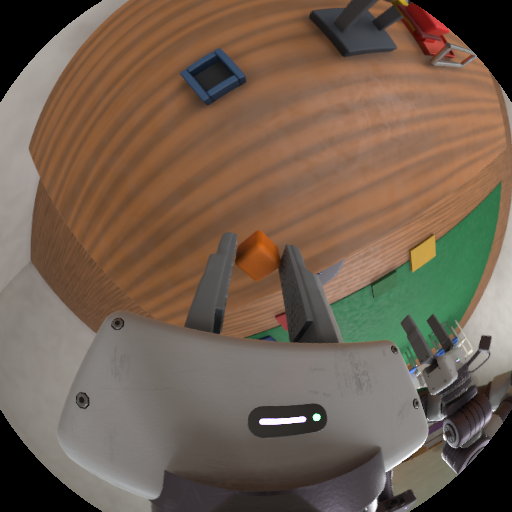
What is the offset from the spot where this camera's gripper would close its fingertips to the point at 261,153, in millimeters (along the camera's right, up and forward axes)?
(6, 150, 103)

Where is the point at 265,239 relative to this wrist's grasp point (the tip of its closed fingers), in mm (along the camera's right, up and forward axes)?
(5, 2, -16)

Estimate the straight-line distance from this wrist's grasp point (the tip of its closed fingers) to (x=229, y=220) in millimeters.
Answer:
180

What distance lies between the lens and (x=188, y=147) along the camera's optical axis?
23.9cm

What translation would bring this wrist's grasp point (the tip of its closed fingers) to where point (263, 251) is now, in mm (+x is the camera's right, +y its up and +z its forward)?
(3, -7, -26)

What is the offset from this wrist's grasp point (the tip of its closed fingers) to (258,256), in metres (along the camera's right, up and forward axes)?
(-0.001, -0.010, -0.024)

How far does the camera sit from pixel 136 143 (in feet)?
0.735

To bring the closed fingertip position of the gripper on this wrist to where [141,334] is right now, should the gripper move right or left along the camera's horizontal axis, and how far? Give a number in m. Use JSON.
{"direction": "left", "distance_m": 0.032}

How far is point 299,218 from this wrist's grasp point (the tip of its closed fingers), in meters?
0.188

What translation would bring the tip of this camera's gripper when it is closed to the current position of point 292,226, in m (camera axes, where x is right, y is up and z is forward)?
(0.064, 0.043, 0.171)

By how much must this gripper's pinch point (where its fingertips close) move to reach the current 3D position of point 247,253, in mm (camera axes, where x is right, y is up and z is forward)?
(-8, -8, -24)

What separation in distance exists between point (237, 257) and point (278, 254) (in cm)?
3.0

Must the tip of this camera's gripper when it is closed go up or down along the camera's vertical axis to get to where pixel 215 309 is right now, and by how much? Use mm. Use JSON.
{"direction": "down", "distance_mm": 32}

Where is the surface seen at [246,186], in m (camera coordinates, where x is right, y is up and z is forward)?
(-0.016, 0.113, 0.278)

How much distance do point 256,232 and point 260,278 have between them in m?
0.034

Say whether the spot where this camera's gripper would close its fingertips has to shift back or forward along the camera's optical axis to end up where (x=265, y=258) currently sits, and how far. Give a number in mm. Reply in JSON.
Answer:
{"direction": "back", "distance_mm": 23}

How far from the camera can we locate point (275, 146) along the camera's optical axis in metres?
0.242

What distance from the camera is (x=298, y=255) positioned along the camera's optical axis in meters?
0.119

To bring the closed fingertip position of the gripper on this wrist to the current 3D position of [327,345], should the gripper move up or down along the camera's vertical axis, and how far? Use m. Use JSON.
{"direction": "down", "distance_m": 0.039}

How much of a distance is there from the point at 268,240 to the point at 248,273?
2.9 cm
